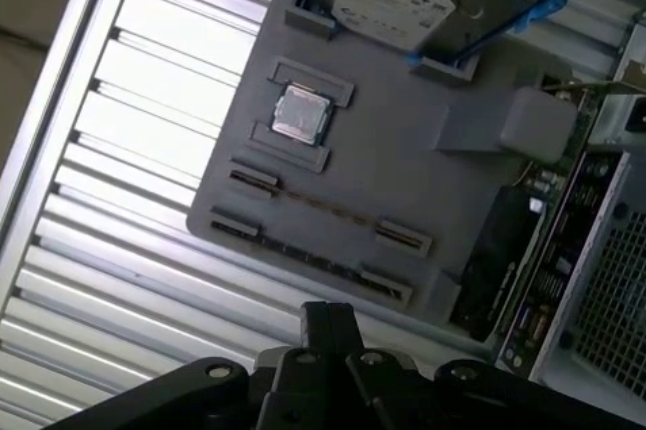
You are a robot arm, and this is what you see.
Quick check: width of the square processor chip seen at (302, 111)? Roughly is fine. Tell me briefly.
I'd say 3 centimeters.
